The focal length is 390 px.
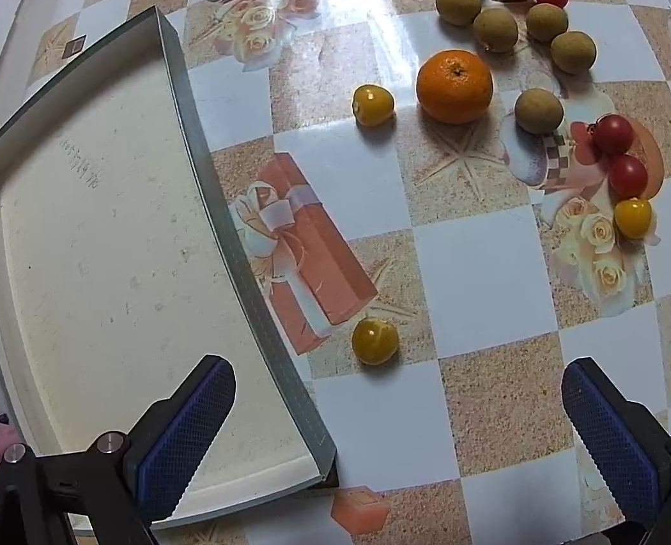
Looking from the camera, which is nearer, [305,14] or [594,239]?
[594,239]

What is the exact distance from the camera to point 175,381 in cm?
20.6

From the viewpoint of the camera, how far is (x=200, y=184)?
0.577ft

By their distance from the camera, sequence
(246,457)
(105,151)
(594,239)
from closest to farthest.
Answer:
(594,239)
(246,457)
(105,151)

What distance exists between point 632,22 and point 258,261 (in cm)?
29.4

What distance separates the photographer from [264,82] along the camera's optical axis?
8.44 inches

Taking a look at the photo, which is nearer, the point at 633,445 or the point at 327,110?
the point at 633,445

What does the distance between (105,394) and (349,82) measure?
9.52 inches

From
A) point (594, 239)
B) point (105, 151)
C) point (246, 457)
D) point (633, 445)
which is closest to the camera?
point (633, 445)

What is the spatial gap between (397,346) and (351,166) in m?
0.095

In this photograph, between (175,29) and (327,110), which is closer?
(327,110)

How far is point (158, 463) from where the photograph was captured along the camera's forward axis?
0.072 metres

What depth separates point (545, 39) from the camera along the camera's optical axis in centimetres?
17.7

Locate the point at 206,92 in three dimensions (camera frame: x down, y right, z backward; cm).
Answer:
(-11.0, -8.5, -22.1)

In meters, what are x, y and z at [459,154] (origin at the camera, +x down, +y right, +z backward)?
(-0.061, 0.063, -0.191)

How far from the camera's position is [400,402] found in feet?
0.620

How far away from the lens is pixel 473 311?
185 millimetres

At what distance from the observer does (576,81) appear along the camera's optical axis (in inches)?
7.08

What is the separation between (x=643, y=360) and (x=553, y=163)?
0.403 feet

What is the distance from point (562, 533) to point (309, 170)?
25.5 cm

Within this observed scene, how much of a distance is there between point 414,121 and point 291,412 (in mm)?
157

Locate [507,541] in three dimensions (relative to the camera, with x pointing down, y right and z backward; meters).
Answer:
(0.155, 0.089, -0.170)

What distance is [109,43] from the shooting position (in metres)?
0.206
